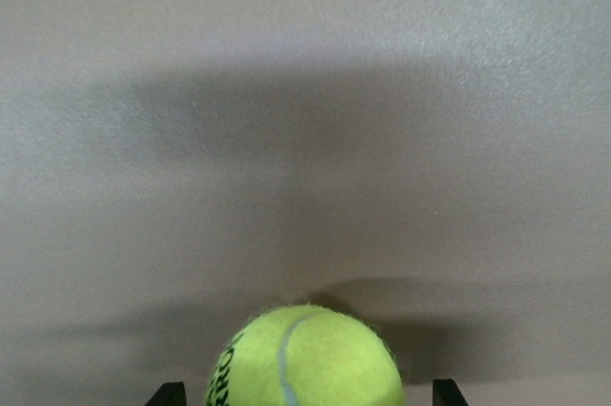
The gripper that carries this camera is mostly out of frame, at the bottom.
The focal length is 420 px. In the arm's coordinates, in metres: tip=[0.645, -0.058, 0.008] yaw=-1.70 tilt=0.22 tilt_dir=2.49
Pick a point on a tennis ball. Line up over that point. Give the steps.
Tennis ball: pixel (305, 402)
Where the gripper would land: (313, 374)
Gap right in the picture: about 0.006 m
Gap up in the picture: about 0.026 m (as if seen from straight overhead; perspective puts the point's pixel below the landing spot)
Picture right, in the arm's axes = (cos(yaw), sin(yaw)) = (cos(-1.70), sin(-1.70)) = (-0.129, -0.992)
Picture up, in the arm's axes = (-sin(yaw), cos(yaw)) = (0.992, -0.129)
Move = gap right * picture right + gap up * picture up = 0.006 * (-0.129, -0.992) + 0.026 * (0.992, -0.129) = (0.025, -0.009) m
Target = tip + move = (0.645, -0.058) + (0.025, -0.009) = (0.670, -0.067) m
Length of the move = sqrt(0.025^2 + (-0.009)^2) = 0.027 m
Already lined up (within 0.02 m)? 0.027 >= 0.02, so no
